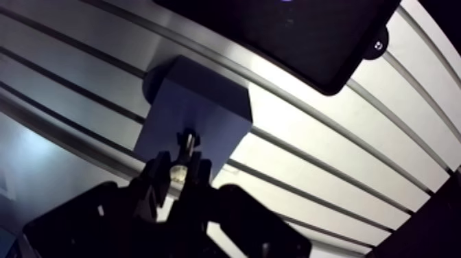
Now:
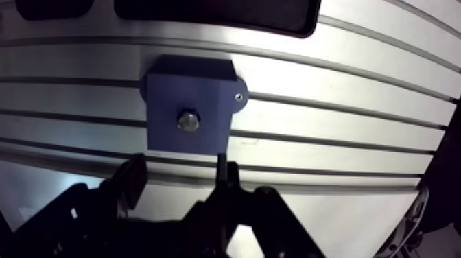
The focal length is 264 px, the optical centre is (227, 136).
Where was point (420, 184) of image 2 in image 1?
[369, 253]
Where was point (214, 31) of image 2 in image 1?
[241, 53]
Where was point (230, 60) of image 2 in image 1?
[246, 89]
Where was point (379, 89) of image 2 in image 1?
[370, 162]
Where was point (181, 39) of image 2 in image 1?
[205, 47]
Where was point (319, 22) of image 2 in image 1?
[346, 85]
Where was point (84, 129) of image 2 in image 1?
[71, 97]
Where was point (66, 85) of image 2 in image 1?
[68, 45]
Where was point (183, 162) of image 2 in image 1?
hidden
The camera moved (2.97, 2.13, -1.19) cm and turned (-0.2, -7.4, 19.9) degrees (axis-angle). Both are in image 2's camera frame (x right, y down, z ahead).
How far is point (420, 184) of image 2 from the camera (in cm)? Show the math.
Match in image 1: (369, 253)
Lens distortion: too large to triangulate
Depth ≈ 38.6 cm
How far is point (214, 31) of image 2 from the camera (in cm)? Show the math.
Match in image 1: (241, 53)
Lens distortion: too large to triangulate
Depth ≈ 25.0 cm
